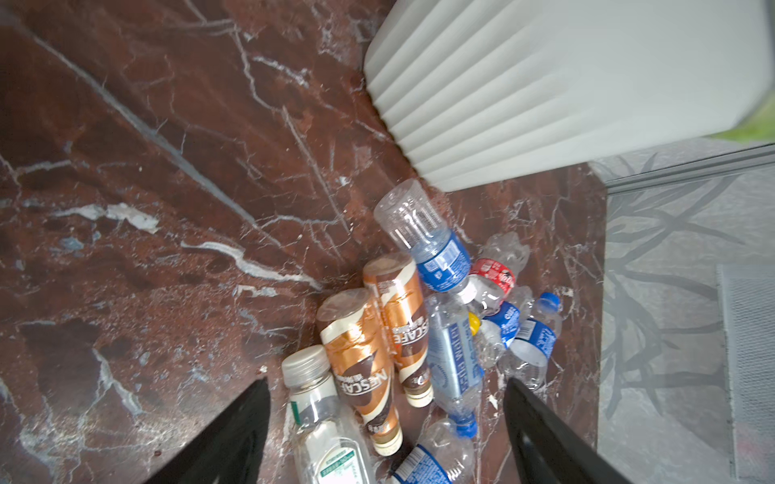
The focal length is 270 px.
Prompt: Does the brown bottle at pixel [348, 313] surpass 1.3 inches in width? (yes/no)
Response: yes

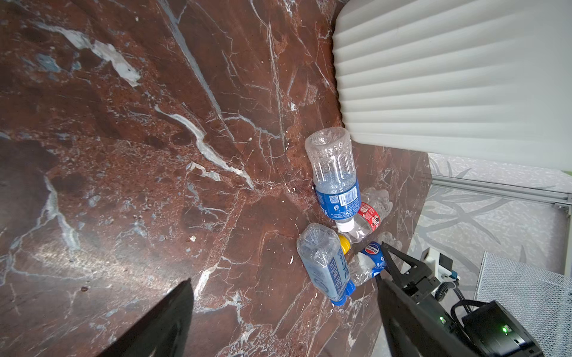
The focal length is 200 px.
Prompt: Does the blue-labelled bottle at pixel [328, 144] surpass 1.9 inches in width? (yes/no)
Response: yes

